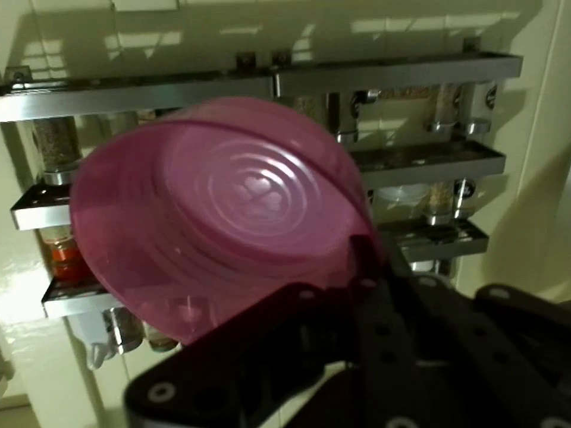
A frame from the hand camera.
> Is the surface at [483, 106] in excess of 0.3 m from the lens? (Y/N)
Y
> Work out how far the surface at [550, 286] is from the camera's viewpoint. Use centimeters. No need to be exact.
Close to 87 cm.
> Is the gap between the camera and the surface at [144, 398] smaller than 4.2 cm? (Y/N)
N
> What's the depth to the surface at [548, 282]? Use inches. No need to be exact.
I'd estimate 34 in.
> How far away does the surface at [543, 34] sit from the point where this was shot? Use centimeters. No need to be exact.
Looks like 62 cm.
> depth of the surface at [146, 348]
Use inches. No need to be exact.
The depth is 29 in.
